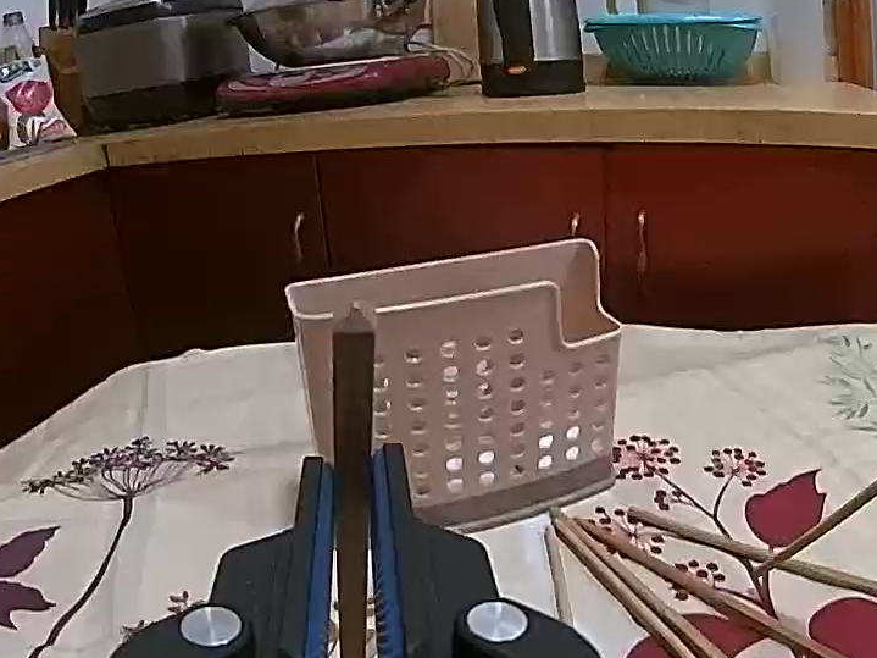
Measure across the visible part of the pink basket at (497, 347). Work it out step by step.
Actual size: about 15.7 cm
Edges: (445, 261), (486, 524)
Size in the image = sqrt((486 - 445)^2 + (524 - 261)^2) = 266 px
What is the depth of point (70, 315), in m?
1.030
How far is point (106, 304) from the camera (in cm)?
110.5
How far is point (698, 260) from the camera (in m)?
0.788
